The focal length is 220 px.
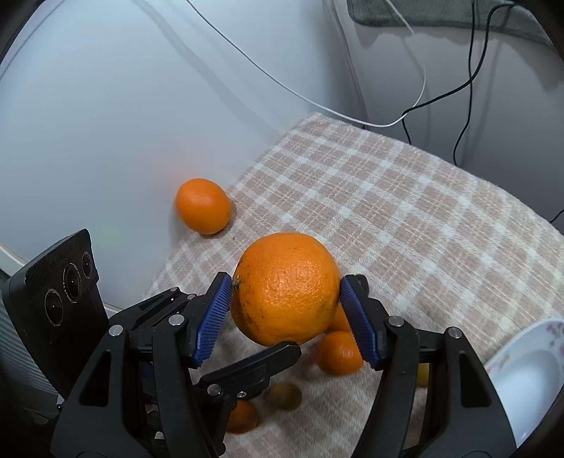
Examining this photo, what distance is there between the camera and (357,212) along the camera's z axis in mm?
206

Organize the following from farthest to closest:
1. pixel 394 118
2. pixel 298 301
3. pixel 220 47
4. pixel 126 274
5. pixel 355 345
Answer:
pixel 394 118 → pixel 126 274 → pixel 220 47 → pixel 355 345 → pixel 298 301

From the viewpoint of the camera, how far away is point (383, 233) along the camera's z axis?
18.5cm

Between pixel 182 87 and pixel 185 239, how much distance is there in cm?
21.2

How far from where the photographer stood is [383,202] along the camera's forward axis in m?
0.20

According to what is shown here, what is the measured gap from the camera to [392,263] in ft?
0.55

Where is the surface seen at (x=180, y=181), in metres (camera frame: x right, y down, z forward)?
(-0.138, -0.055, 0.262)

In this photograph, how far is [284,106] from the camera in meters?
0.30

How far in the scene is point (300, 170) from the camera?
0.27m

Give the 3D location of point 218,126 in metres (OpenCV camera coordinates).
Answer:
(-0.087, -0.128, 0.258)

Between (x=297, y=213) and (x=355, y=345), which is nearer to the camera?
(x=355, y=345)

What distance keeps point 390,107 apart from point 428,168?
248mm

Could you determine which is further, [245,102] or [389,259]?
[245,102]

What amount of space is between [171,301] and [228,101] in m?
0.24

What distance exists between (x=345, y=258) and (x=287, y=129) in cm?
23.0

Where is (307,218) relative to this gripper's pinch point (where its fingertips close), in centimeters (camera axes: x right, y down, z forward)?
(2.4, -4.1, 9.9)

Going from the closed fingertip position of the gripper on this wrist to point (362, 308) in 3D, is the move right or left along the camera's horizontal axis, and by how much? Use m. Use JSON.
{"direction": "right", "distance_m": 0.034}

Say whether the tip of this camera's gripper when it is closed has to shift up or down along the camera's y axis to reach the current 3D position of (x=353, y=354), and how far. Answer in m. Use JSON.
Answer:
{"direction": "down", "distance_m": 0.054}

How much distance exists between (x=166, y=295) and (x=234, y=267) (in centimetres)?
9.1

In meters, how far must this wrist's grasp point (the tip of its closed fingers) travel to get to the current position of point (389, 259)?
0.10

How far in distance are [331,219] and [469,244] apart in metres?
0.14

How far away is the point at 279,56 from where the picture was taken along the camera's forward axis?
250mm

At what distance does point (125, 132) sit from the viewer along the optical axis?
0.601 ft

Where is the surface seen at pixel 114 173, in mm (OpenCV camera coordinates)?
(-203, -59, 196)

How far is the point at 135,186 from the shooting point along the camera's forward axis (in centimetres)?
22.3

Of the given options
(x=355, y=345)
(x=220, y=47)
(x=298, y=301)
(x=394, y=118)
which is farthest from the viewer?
(x=394, y=118)
